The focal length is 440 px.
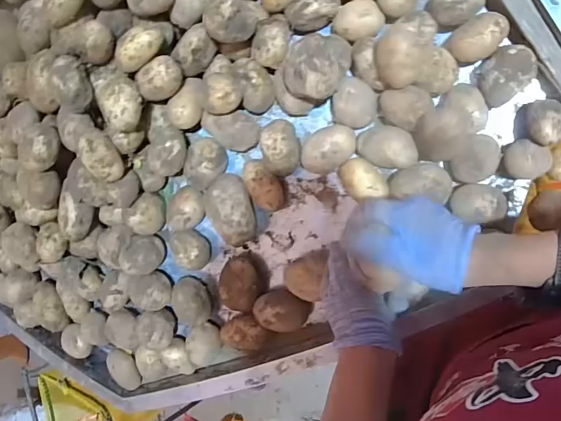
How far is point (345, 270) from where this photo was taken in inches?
15.18

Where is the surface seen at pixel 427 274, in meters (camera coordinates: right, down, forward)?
(0.113, 0.052, 0.324)

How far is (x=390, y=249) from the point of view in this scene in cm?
32.9

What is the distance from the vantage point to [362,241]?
0.345m

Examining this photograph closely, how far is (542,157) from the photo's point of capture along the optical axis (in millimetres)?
406

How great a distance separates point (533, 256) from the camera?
0.981ft

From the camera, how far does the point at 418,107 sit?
432mm

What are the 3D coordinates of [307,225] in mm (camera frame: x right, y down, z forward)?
(33, 18, 527)

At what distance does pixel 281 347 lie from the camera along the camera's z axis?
1.713 feet

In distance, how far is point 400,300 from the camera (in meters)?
0.396

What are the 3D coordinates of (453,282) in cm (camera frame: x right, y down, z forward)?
(13.3, 5.9, 32.2)

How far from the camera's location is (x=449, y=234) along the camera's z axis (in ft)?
1.075
